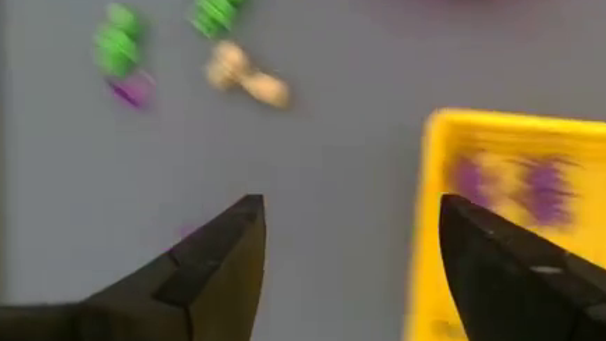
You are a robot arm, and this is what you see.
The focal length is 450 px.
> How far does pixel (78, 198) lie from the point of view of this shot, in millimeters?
265 mm
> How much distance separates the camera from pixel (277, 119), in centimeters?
25 cm
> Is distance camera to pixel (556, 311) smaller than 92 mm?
yep
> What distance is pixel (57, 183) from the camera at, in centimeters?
27 cm
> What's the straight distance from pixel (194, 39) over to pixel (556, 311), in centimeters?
23 cm
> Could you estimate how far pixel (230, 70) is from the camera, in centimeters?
24 cm
